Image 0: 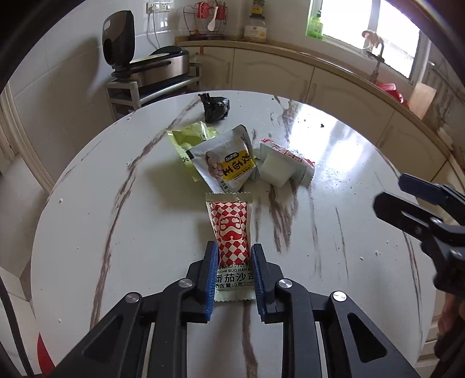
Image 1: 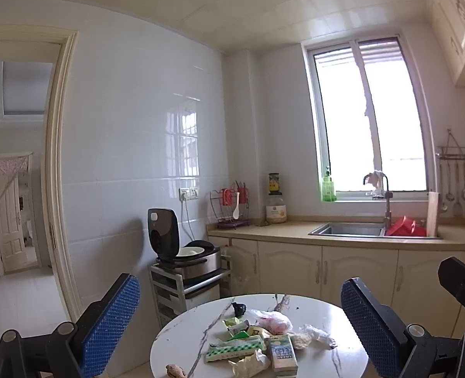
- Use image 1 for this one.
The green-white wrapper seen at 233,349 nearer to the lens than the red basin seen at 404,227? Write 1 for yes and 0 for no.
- 1
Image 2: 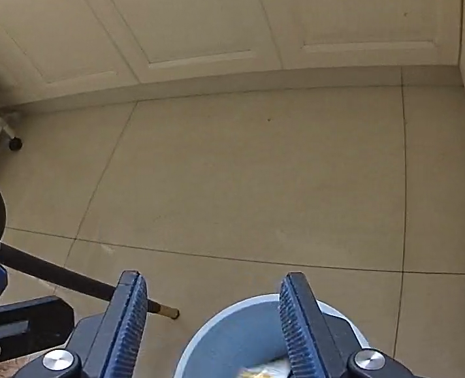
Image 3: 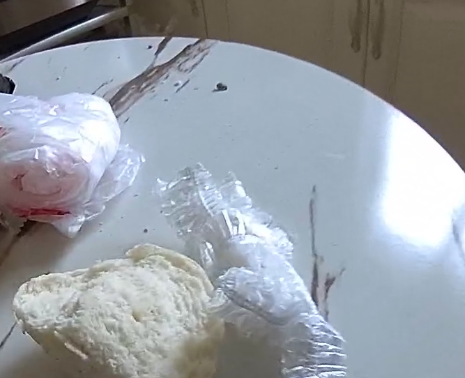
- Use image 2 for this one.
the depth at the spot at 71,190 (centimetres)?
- 107.3 cm
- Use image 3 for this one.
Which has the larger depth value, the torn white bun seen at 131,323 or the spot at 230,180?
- The spot at 230,180
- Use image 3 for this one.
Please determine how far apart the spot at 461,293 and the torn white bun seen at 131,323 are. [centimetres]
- 13.3 cm
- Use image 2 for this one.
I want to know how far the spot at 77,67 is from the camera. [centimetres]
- 108.5 cm
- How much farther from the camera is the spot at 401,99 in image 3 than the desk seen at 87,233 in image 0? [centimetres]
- 67.7 cm
